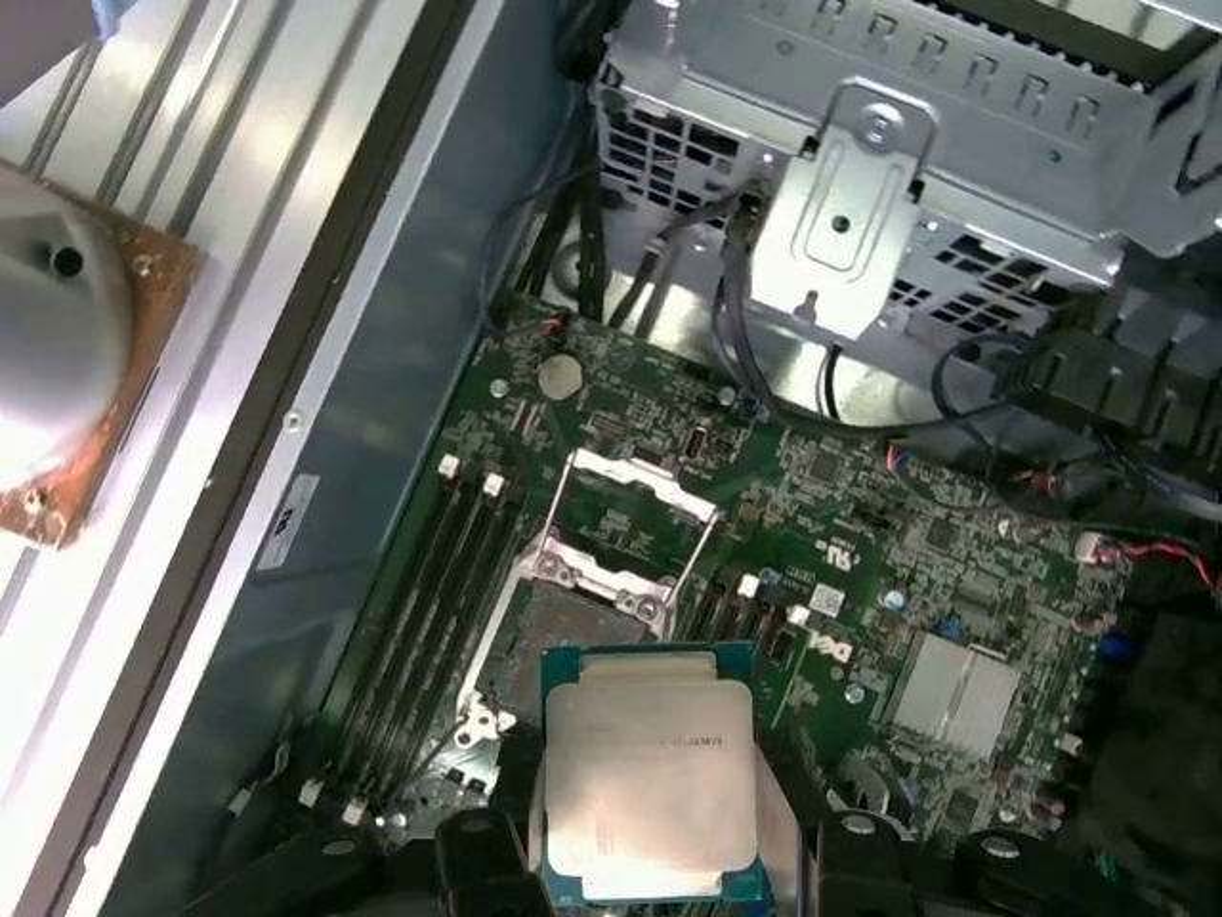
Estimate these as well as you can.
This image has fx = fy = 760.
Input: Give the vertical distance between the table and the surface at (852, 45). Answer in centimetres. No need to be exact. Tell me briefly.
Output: Relative to the table, the height of the surface at (852, 45) is 10 cm.
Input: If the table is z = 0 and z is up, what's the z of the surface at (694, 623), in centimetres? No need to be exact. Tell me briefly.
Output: Relative to the table, the height of the surface at (694, 623) is 2 cm.
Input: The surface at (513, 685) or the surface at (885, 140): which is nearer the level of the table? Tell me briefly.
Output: Of the surface at (513, 685) and the surface at (885, 140), the surface at (513, 685) is lower.
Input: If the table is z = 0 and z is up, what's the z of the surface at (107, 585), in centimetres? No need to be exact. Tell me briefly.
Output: Relative to the table, the height of the surface at (107, 585) is 0 cm.
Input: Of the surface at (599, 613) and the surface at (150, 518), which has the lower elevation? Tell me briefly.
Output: Of the surface at (599, 613) and the surface at (150, 518), the surface at (150, 518) is lower.
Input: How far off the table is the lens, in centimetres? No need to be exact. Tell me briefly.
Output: The camera is 35 cm above the table.
